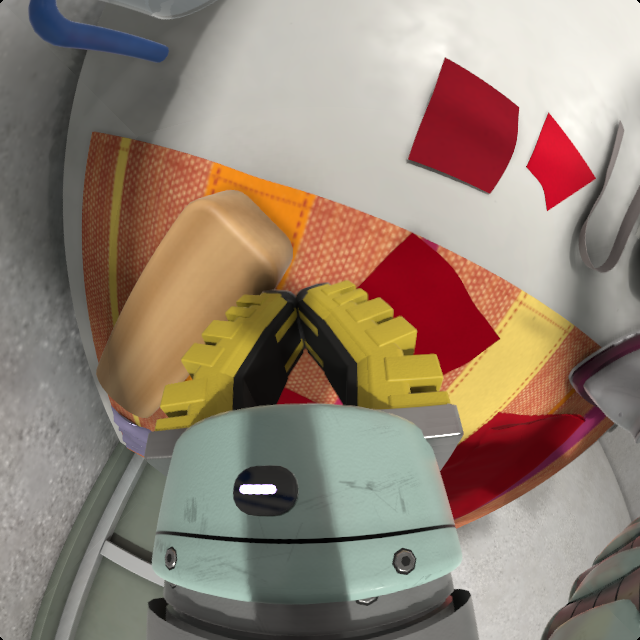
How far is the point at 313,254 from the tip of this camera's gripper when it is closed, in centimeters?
5.7

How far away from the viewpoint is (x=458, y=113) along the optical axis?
0.324ft

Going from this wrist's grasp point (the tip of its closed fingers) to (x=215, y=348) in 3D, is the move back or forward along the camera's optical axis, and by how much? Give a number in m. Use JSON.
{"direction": "back", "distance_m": 0.032}

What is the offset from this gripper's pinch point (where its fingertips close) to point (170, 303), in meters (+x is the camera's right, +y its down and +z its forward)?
(-0.075, -0.013, 0.018)

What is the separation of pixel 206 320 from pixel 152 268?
42mm

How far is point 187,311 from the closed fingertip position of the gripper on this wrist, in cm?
6.8

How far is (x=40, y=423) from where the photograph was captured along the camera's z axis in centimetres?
20.4

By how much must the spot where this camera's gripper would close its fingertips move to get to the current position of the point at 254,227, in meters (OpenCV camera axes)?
(-0.023, -0.048, 0.004)

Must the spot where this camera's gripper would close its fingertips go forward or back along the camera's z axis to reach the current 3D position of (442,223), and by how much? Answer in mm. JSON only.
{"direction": "forward", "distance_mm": 19}

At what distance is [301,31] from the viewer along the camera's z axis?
85mm

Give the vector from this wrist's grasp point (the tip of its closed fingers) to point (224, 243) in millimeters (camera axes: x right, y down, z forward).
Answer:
(-35, -38, -4)

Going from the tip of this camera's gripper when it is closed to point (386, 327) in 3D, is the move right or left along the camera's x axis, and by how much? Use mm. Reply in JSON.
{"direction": "right", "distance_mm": 30}

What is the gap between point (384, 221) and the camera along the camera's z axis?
0.460 ft

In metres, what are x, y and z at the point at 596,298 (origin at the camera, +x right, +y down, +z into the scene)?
(0.227, -0.018, 0.139)

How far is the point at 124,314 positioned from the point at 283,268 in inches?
4.43

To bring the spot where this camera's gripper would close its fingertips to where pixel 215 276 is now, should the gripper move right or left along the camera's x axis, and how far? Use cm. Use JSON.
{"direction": "left", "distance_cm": 4.2}

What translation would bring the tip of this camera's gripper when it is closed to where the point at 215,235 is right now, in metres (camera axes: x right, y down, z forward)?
(-0.039, -0.042, -0.006)

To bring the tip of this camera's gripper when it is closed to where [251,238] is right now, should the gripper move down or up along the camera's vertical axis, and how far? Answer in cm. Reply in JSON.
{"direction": "up", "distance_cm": 4.0}

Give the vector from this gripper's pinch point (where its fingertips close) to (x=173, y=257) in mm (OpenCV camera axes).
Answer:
(-65, -35, 2)

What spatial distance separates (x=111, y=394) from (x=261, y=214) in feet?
0.752
